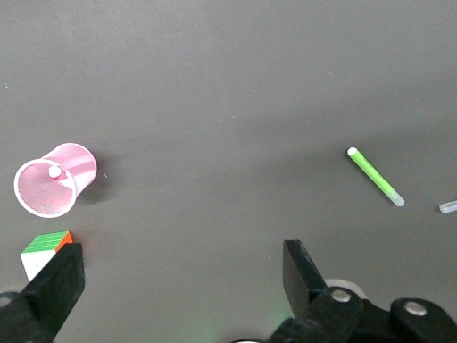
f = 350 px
Work out how long the pink cup located at (85, 163) is. In centimeters, please.
=> 12.5 cm.
How broad is the pink cup located at (85, 163), in centimeters?
=> 8.3 cm.
camera to the pink cup located at (85, 163) distance pls
In centimeters, please.
=> 55.3 cm.
How far are the pink cup located at (85, 163) and the multicoloured puzzle cube located at (45, 250) from each other, in centimeters?
=> 16.0 cm.
